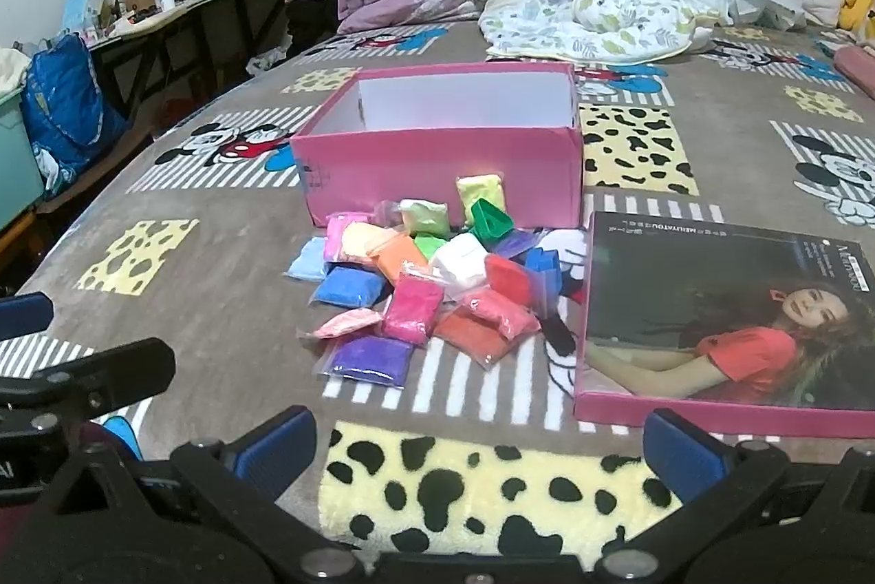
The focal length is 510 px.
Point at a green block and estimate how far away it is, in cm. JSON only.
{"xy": [494, 224], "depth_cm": 46.0}
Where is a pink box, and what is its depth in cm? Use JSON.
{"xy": [395, 134], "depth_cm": 44.8}
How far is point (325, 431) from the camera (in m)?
0.345
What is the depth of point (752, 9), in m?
1.215
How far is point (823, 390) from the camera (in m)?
0.300
